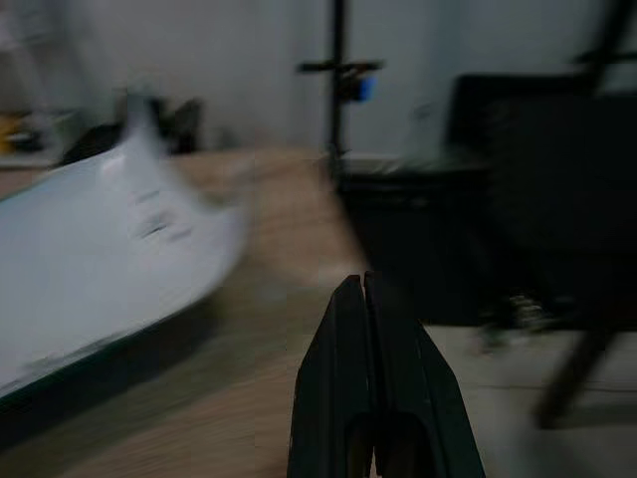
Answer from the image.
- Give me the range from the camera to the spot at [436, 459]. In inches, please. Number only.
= 2.4
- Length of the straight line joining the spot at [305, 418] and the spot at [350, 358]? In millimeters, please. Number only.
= 14
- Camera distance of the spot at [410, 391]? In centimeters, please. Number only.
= 6.9
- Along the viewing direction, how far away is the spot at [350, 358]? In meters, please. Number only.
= 0.075
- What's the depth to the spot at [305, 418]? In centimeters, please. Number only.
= 6.6
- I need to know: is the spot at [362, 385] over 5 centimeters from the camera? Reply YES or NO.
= YES
